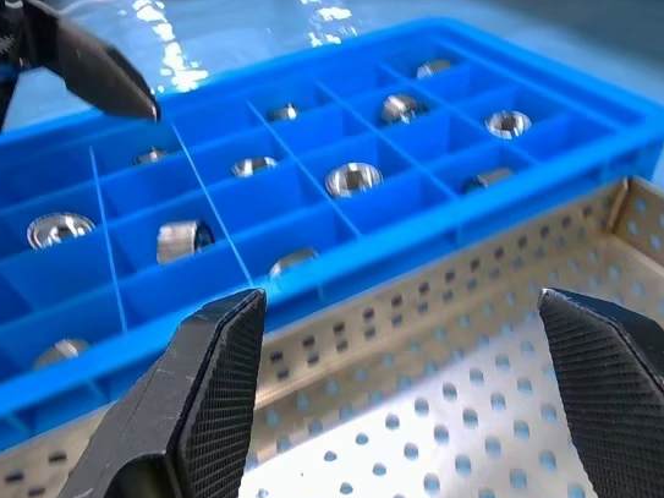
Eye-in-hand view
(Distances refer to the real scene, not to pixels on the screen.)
Q: Quick check: how far is pixel (143, 250) from pixel (22, 357)? No need to be exact. Answer in a sentence.
A: The distance is about 79 millimetres.
Q: For this image, determine the depth of pixel (29, 52). No need to be exact. Tell me briefly.
A: Around 199 millimetres.
Q: Find the real distance, not the image one, between pixel (645, 474) and pixel (29, 52). No need to be exact. Answer in a sentence.
A: My estimate is 241 millimetres.
Q: Measured from the camera, is pixel (268, 280) farther than pixel (143, 250)? Answer yes or no.
A: No
Q: Compare the depth of pixel (645, 474) and pixel (390, 353). Which is farther? Tell me briefly.
A: Looks like pixel (390, 353).
Q: Report the depth value at pixel (22, 357). No need to be exact. Tell me briefly.
A: 214 millimetres from the camera.
